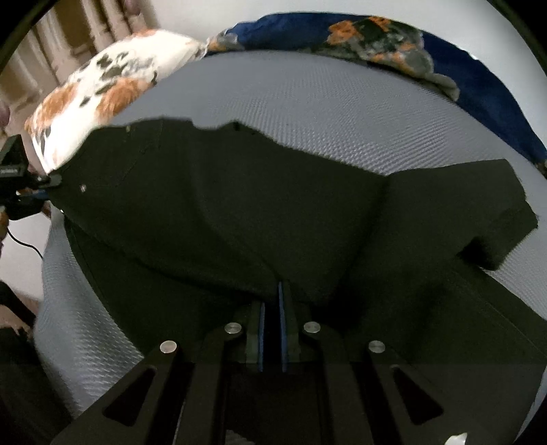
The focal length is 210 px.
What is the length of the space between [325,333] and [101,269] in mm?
195

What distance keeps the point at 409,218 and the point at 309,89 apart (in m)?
0.25

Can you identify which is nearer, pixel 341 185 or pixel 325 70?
pixel 341 185

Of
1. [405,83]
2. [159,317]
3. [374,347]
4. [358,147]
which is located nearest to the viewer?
[374,347]

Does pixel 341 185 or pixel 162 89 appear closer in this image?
pixel 341 185

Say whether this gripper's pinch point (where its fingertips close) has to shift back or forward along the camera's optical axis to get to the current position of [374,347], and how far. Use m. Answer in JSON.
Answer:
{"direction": "back", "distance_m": 0.067}

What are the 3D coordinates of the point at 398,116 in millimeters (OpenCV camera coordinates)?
(167, -153, 210)

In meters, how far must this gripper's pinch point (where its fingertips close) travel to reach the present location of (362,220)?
0.07

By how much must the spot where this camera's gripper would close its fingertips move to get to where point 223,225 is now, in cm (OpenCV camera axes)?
(-3.2, -4.1, 0.3)

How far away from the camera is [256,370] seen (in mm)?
60

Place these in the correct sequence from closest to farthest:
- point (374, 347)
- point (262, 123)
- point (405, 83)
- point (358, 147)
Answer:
point (374, 347) < point (358, 147) < point (262, 123) < point (405, 83)

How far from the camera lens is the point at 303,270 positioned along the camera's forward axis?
11.9 centimetres

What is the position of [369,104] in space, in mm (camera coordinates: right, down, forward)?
(132, -173, 226)

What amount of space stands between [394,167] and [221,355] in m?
0.20

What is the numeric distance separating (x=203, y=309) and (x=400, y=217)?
13.8 cm

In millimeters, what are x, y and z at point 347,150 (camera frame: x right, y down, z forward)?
(74, -80, 187)

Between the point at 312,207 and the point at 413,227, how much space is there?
0.223 ft

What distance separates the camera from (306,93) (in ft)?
0.82

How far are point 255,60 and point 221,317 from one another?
19.85 inches

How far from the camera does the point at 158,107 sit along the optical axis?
1.040ft

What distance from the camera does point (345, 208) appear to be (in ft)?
0.43

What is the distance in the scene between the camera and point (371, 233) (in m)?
0.12

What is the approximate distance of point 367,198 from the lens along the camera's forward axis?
0.13 metres

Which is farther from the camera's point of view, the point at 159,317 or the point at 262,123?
the point at 262,123

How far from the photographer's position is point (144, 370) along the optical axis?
0.05 metres

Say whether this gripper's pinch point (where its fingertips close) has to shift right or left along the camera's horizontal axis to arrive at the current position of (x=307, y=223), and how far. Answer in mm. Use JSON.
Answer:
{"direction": "right", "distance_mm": 21}

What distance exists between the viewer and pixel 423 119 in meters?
0.20
